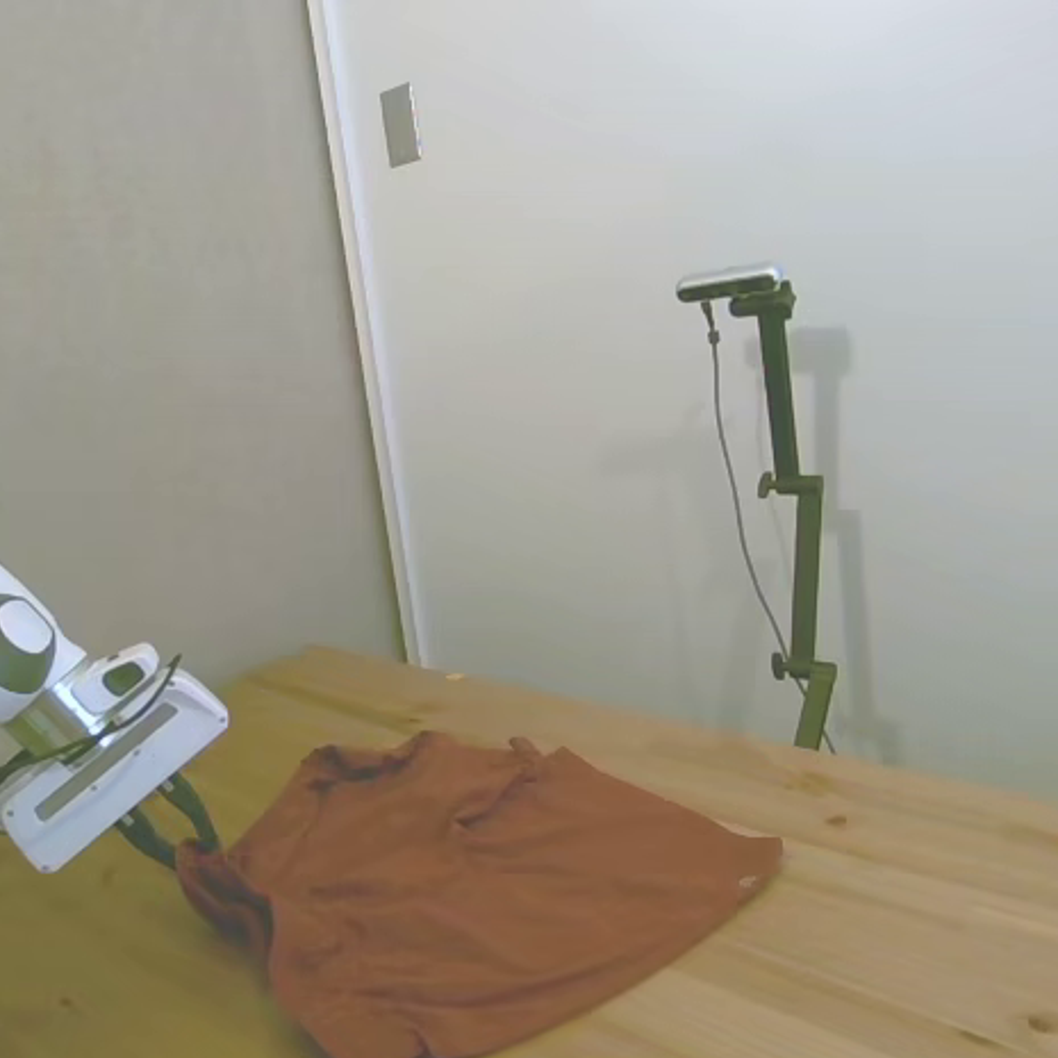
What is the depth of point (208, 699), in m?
0.784
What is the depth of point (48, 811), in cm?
75.8
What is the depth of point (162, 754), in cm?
77.8
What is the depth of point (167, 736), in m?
0.778
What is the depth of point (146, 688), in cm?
76.3
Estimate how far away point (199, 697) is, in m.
0.780
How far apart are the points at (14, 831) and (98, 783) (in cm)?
7.5
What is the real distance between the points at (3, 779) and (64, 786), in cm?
5.1
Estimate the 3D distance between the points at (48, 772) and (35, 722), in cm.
5.4
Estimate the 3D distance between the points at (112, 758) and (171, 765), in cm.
4.9
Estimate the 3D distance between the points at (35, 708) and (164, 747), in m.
0.111
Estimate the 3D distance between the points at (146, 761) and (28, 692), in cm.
14.6
